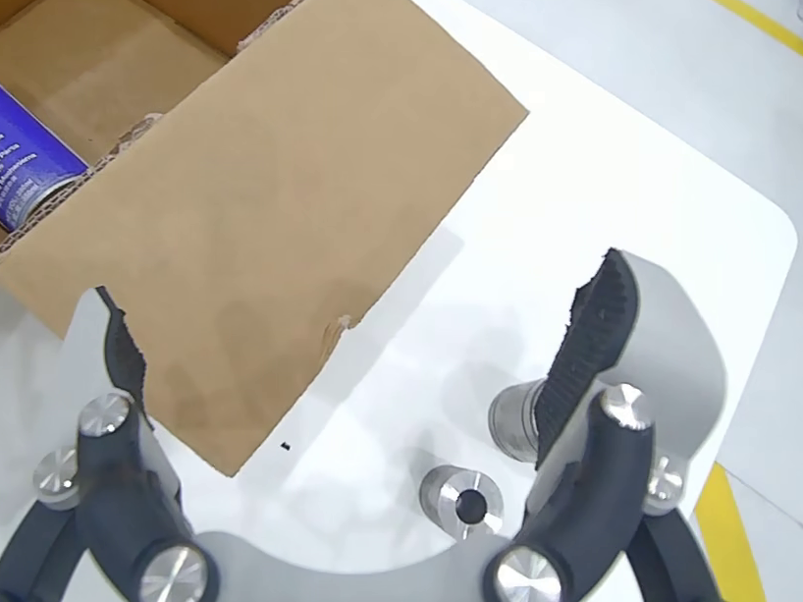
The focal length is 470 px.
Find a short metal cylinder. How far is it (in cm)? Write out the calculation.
Pixel: (511, 414)
Edges: (511, 456), (517, 384)
Span in the image = √((517 - 511)² + (456 - 384)²) = 72 px
Actual span ≈ 4.6 cm
Depth = focal length × actual span / span in the image = 470 × 4.6 / 72 = 30.0 cm
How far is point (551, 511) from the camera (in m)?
0.07
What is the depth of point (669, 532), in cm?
7.5
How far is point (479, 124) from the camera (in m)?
0.23
